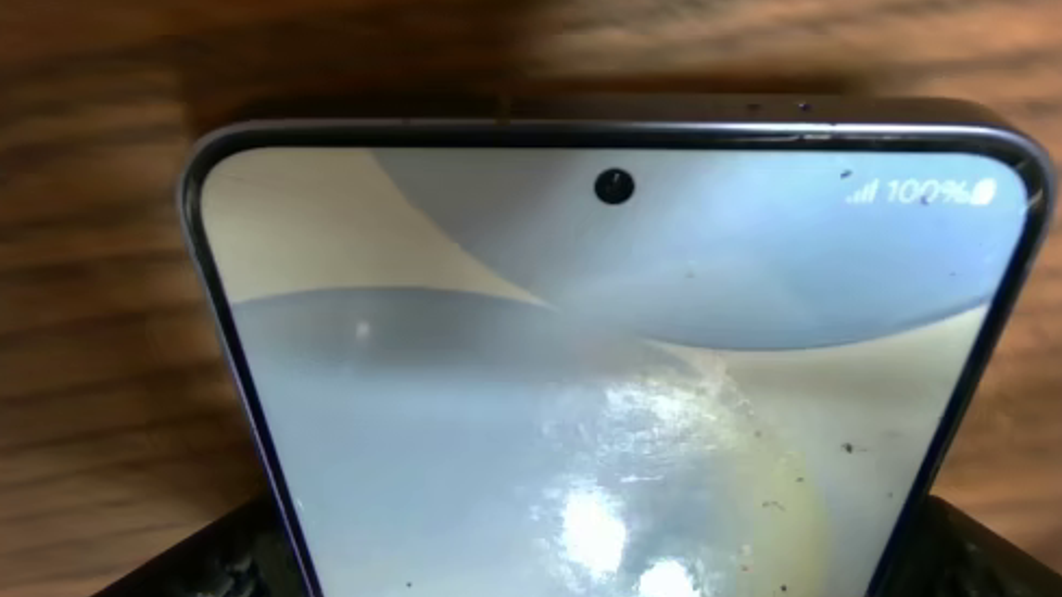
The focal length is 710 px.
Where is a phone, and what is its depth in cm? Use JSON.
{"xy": [613, 318], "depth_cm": 6.8}
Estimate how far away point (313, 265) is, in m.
0.07
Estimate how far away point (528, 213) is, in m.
0.06
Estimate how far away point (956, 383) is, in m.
0.07
